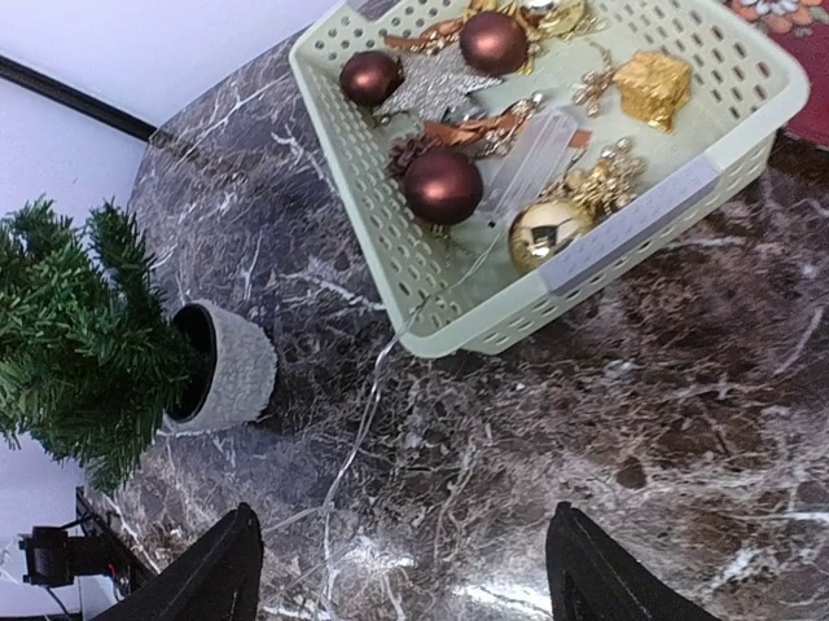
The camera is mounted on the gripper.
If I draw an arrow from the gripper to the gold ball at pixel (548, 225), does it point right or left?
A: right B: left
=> A
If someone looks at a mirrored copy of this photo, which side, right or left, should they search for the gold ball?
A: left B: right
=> A
